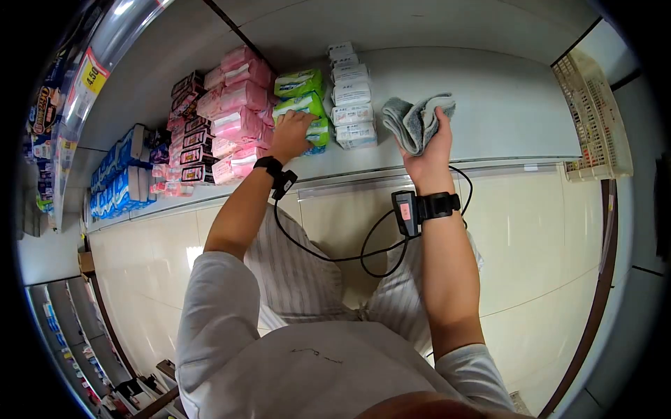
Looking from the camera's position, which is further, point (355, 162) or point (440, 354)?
point (355, 162)

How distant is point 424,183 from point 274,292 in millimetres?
355

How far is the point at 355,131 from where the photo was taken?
504mm

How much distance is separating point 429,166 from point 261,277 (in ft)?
1.225

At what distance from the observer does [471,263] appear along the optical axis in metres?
0.276

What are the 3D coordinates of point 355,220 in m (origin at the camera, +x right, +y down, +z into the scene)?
(0.040, 0.039, 0.757)

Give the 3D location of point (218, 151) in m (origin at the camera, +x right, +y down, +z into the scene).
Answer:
(-0.410, -0.187, 0.596)

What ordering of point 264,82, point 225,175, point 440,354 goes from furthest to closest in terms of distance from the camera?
point 225,175 > point 264,82 > point 440,354

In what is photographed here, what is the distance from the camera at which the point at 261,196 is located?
0.396 metres

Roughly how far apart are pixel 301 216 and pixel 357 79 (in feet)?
1.720

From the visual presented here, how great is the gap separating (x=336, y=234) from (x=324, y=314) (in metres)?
0.336

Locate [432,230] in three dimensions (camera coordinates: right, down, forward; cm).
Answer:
(13.1, 3.1, 30.0)

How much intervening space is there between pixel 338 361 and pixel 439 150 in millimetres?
323

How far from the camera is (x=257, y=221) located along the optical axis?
392 millimetres

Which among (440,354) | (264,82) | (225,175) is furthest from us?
(225,175)

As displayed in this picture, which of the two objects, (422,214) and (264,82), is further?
(264,82)

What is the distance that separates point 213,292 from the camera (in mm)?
214

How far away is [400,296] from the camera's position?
15.06 inches

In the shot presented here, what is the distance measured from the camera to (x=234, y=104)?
434mm

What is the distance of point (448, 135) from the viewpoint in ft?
0.984

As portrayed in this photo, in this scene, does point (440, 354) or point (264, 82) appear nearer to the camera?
point (440, 354)

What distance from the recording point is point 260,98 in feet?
1.639

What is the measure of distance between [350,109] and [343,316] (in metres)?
0.536
